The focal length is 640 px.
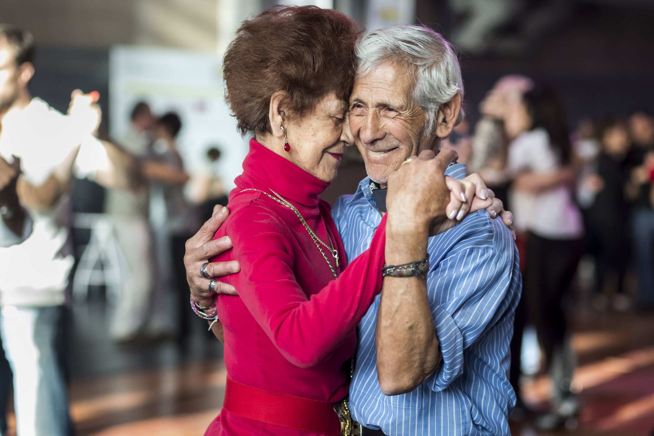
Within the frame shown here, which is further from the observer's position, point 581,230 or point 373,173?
point 581,230

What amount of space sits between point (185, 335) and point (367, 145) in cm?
418

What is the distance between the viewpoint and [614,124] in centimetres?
789

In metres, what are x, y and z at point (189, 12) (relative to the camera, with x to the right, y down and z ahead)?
(-1.47, -2.20, 6.81)

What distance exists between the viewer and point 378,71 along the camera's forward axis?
1426 mm

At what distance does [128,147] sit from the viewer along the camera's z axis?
5.04 metres

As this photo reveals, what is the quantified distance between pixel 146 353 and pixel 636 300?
18.1 feet

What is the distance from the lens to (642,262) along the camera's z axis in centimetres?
732

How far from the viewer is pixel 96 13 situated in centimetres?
625

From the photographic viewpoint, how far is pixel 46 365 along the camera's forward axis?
8.24ft

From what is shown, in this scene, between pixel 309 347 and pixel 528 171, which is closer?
pixel 309 347

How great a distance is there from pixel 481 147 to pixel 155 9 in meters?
4.18

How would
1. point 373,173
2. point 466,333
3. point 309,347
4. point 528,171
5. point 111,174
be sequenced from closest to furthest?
point 309,347 → point 466,333 → point 373,173 → point 111,174 → point 528,171

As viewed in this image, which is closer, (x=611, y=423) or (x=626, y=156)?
(x=611, y=423)

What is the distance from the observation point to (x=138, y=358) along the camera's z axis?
5000 mm

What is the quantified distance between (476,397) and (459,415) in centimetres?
6

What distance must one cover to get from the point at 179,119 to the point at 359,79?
4.11m

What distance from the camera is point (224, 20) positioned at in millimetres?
6879

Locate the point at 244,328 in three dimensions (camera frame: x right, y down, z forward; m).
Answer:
(-0.16, 0.22, 1.27)

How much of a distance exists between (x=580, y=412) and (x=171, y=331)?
343cm

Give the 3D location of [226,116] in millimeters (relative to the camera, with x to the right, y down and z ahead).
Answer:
(-1070, -1081, 6754)

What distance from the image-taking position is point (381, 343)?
1.14 m

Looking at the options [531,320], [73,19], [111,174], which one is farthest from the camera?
[73,19]
